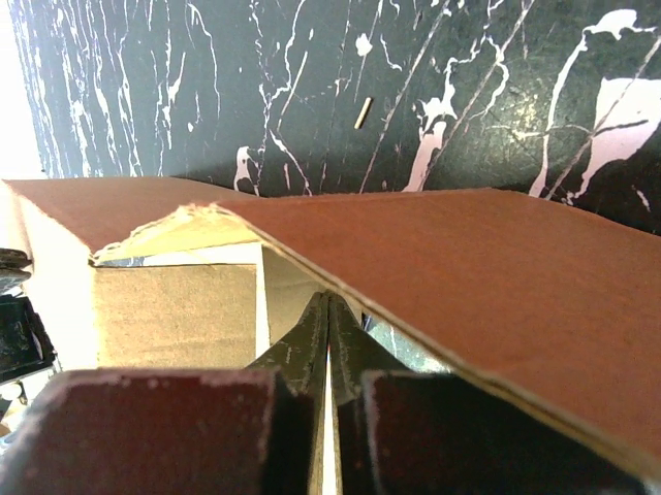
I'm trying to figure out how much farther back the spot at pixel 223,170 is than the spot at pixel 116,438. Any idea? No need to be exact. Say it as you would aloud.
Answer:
seven inches
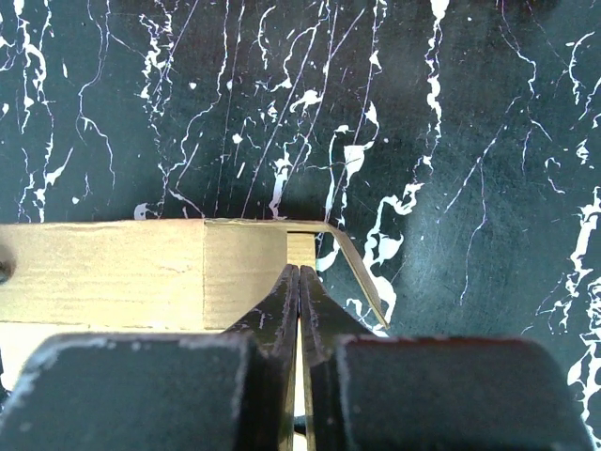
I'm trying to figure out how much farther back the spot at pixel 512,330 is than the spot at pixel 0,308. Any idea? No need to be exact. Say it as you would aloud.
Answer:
two inches
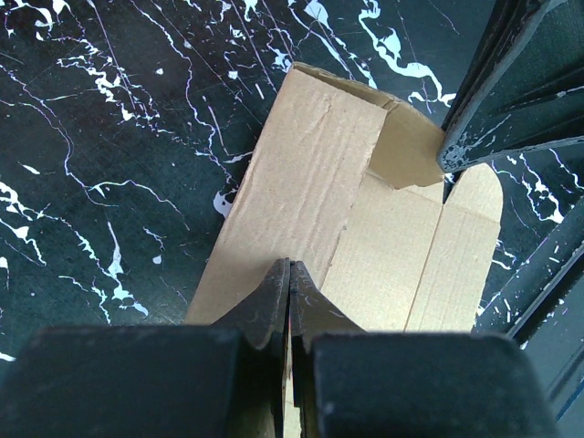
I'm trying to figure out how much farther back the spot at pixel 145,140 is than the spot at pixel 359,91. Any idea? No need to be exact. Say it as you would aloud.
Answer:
three inches
